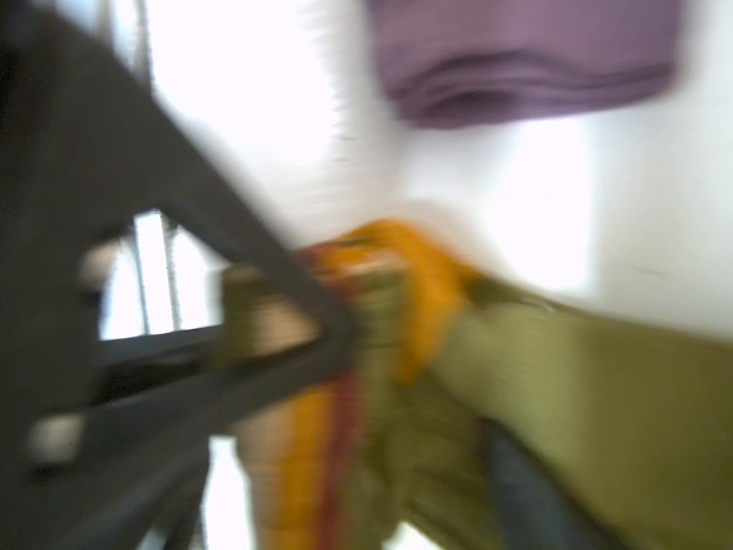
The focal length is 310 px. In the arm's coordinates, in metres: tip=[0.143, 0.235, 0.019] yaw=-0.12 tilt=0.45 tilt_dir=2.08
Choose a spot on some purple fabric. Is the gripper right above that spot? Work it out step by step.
Purple fabric: pixel (475, 62)
Where the gripper would land: (346, 444)
Offset right in the image ~ 0.033 m
Offset up in the image ~ 0.098 m
Image right, in the arm's axes = (cos(yaw), sin(yaw)) = (cos(-0.12), sin(-0.12)) = (0.993, -0.120)
Image up, in the arm's axes = (-sin(yaw), cos(yaw)) = (0.120, 0.993)
Move = offset right * image right + offset up * image up = 0.033 * (0.993, -0.120) + 0.098 * (0.120, 0.993) = (0.045, 0.093) m
Goal = tip + move = (0.143, 0.235) + (0.045, 0.093) = (0.188, 0.328) m
Length of the move = sqrt(0.045**2 + 0.093**2) = 0.103 m
Lined up (within 0.02 m)? 0.103 >= 0.02, so no
